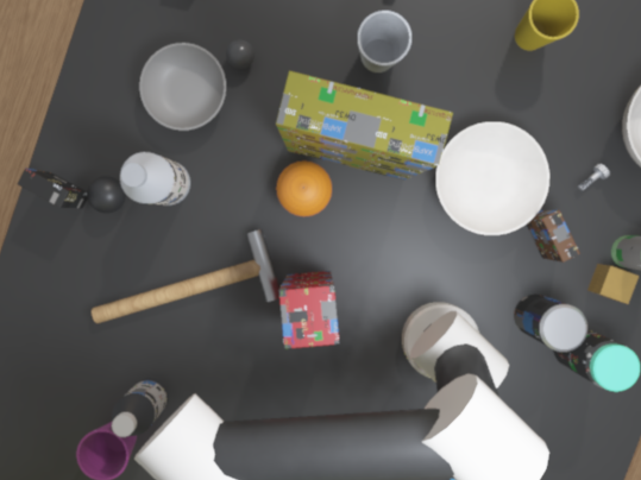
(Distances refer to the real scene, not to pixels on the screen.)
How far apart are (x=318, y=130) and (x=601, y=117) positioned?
1.732 feet

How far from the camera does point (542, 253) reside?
0.966m

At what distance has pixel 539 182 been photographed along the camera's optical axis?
943mm

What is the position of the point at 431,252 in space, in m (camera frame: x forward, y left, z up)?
(0.980, -0.174, -0.020)

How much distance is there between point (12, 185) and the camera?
191.7 cm

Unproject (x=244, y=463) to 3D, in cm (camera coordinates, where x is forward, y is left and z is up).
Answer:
(62.0, 7.6, -22.4)

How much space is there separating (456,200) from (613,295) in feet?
0.892

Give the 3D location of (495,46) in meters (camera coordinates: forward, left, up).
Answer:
(0.968, -0.271, 0.299)

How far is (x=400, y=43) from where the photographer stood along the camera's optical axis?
922 mm

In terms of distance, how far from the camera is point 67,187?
916mm

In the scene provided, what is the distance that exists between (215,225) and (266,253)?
9.6 centimetres

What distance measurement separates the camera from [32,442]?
3.243 feet

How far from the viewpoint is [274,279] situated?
957 millimetres

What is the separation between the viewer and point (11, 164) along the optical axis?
6.281ft

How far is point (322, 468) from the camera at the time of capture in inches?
23.98
